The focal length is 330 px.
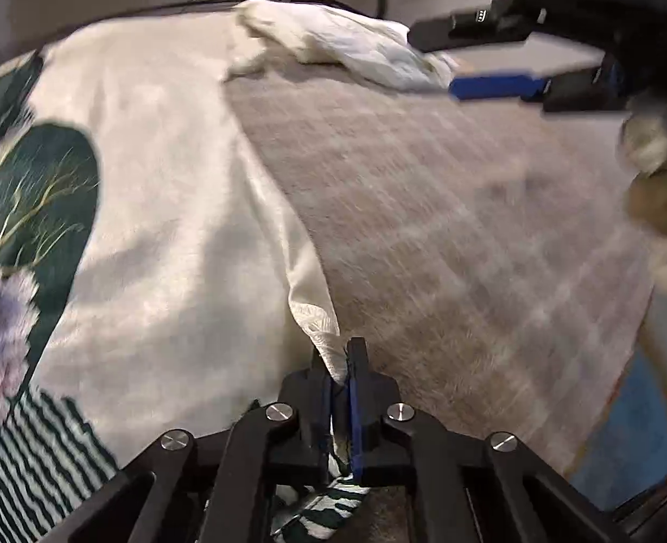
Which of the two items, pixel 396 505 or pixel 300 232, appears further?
pixel 300 232

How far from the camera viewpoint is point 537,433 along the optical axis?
127 mm

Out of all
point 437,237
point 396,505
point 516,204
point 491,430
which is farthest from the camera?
point 516,204

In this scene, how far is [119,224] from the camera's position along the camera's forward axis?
0.139 m

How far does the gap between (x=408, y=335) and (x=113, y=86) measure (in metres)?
0.297

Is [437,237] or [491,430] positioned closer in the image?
[491,430]

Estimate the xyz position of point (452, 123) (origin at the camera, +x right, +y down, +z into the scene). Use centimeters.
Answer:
(11.5, -14.3, 28.7)

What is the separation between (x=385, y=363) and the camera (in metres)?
0.134

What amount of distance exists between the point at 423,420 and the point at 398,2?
5.018ft

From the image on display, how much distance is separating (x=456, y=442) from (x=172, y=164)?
18.4cm

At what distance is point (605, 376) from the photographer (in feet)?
0.515

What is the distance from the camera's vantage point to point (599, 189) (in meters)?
0.329

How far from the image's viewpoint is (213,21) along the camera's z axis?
32.4 cm

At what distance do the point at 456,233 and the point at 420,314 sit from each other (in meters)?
0.069

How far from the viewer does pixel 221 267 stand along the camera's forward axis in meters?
0.138

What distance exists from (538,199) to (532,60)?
953 millimetres

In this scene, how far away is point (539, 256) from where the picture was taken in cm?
20.4

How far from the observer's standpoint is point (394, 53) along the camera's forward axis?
321 millimetres

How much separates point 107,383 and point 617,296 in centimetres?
34.7

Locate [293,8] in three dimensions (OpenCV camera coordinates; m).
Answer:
(-0.050, -0.326, 0.319)

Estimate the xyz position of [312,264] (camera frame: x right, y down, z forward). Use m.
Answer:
(-0.009, -0.003, 0.139)

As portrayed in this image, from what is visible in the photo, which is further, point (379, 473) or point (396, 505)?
point (396, 505)

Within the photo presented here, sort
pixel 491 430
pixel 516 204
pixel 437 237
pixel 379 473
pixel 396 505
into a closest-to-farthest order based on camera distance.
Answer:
pixel 379 473
pixel 396 505
pixel 491 430
pixel 437 237
pixel 516 204
